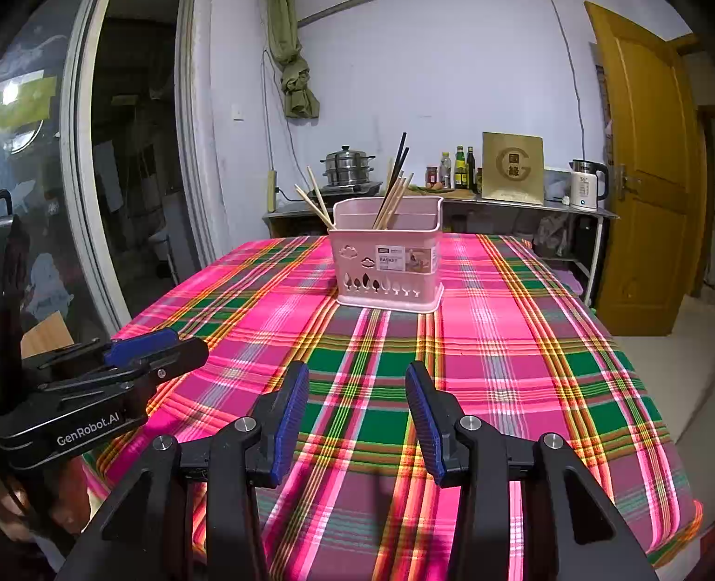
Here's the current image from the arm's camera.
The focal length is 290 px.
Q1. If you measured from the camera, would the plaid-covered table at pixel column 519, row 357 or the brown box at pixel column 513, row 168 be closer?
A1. the plaid-covered table

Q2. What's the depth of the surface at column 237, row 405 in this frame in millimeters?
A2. 244mm

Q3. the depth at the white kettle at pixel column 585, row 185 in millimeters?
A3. 923mm

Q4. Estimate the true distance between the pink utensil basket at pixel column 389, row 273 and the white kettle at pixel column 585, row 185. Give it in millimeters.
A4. 1222mm

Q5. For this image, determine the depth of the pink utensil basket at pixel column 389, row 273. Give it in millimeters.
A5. 370mm

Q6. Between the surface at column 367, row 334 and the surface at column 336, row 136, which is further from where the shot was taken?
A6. the surface at column 336, row 136

